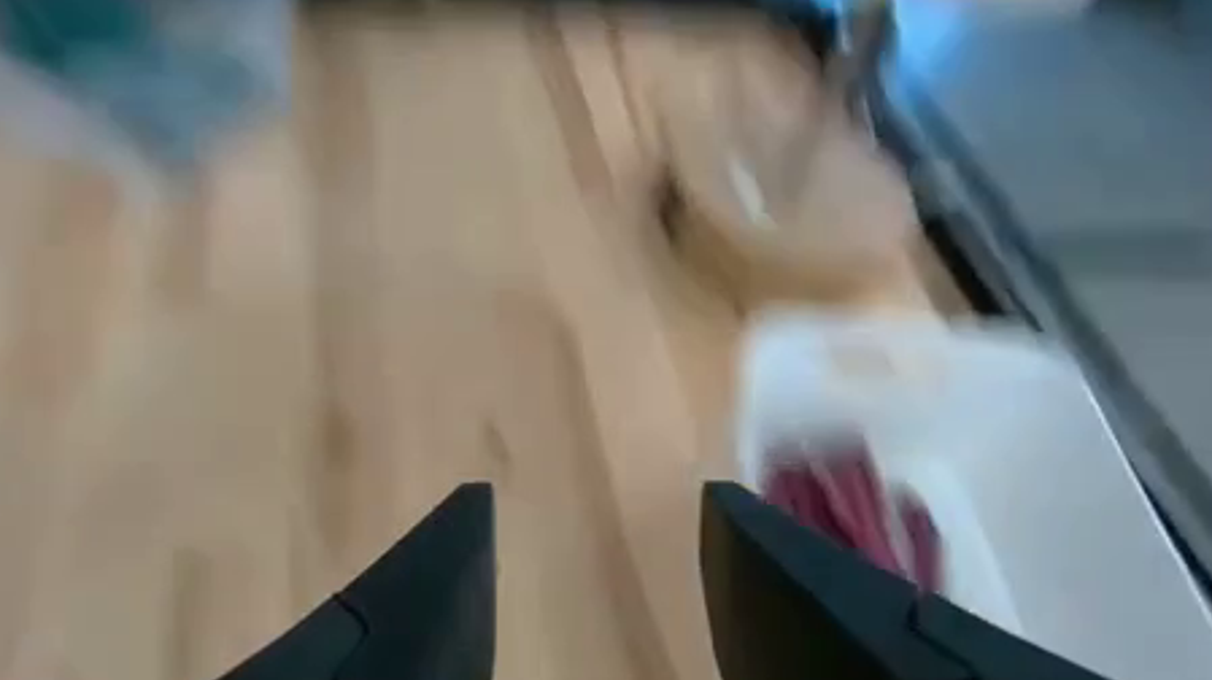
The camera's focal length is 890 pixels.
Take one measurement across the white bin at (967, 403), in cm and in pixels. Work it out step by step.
Real span ≈ 17.1 cm
Edges: (749, 332), (1192, 579)
Apparent span = sqrt((1192 - 749)^2 + (579 - 332)^2) = 507 px
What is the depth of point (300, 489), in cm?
35.7
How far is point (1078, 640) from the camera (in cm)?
33.6
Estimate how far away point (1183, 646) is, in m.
0.291
